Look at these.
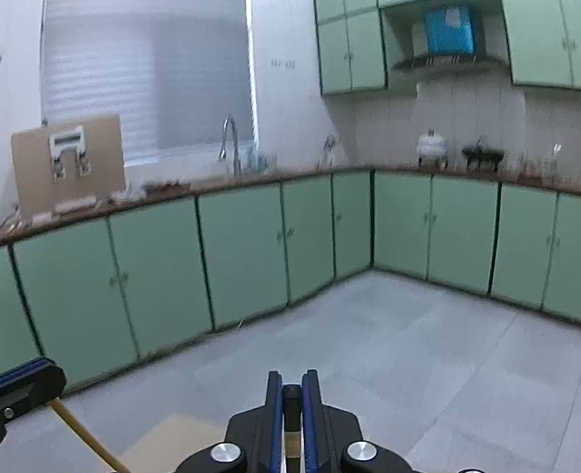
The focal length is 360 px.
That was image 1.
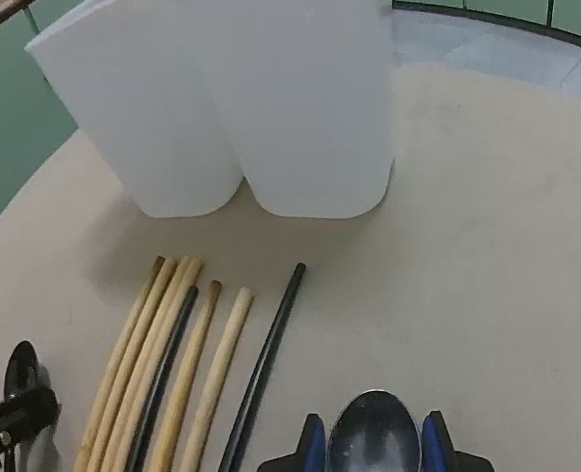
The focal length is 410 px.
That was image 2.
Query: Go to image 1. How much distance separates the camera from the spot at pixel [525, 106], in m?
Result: 2.02 m.
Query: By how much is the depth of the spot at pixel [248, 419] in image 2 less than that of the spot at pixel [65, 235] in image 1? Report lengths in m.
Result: 1.12 m.
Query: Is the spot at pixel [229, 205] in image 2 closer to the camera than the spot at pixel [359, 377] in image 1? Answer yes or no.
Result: Yes.
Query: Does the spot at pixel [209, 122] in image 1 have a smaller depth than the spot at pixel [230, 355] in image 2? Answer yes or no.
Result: No.
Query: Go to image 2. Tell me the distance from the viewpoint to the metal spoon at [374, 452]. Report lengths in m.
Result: 0.10 m.
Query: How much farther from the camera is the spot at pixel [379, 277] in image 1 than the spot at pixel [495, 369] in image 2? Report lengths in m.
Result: 2.41 m.
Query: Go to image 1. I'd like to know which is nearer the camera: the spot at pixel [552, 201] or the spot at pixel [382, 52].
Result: The spot at pixel [552, 201].
